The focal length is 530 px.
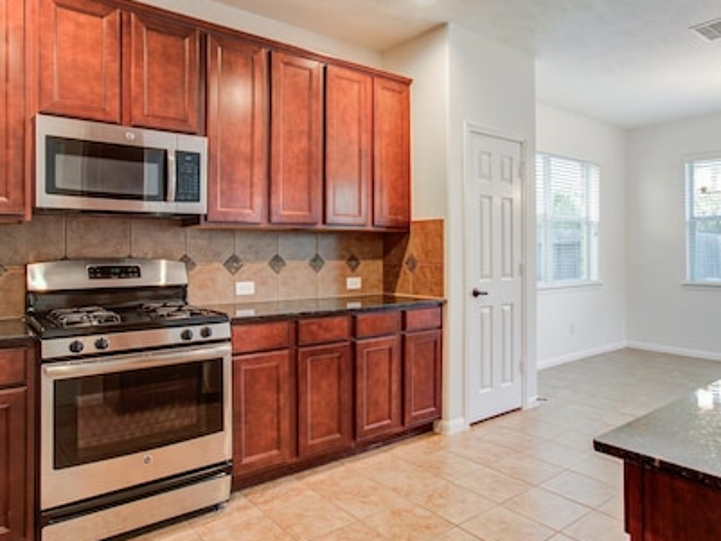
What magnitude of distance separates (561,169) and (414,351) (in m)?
3.44

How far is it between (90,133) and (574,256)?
520 cm

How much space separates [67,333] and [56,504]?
0.71 meters

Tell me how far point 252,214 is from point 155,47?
1.02 m

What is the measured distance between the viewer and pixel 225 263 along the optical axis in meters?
3.37

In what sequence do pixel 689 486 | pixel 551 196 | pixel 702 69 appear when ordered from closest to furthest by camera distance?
pixel 689 486
pixel 702 69
pixel 551 196

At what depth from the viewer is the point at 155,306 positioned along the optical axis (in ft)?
9.43

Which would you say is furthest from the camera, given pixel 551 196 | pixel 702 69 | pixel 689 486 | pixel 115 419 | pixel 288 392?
pixel 551 196

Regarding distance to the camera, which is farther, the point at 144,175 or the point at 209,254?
the point at 209,254

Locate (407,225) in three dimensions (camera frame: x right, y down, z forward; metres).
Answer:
(0.34, -0.34, 3.93)

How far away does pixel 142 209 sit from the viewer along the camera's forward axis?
8.78ft

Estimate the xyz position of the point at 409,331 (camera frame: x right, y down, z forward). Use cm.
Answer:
(32, 40, 355)

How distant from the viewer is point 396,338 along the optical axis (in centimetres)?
349

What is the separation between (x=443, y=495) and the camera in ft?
9.36

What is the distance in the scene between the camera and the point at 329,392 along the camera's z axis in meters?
3.17

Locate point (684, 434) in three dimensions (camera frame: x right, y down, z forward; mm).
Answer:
(701, 353, 1176)

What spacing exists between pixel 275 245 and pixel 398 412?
1.37 metres

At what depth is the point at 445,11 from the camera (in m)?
3.48

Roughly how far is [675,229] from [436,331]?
4302 millimetres

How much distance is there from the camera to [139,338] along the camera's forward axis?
2.40m

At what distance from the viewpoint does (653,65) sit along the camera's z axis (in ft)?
14.7

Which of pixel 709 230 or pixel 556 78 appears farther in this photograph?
pixel 709 230

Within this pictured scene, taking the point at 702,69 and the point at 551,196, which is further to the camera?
the point at 551,196
